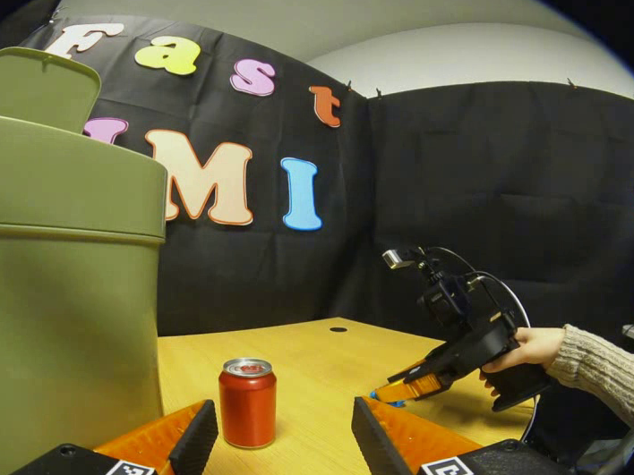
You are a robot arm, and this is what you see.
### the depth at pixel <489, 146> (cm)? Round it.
It's about 92 cm away.

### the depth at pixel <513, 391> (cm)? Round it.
It's about 21 cm away.

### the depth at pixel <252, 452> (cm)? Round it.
It's about 18 cm away.

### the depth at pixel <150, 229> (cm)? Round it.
It's about 11 cm away.

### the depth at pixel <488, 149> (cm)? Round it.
It's about 91 cm away.

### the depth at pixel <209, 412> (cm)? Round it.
It's about 11 cm away.

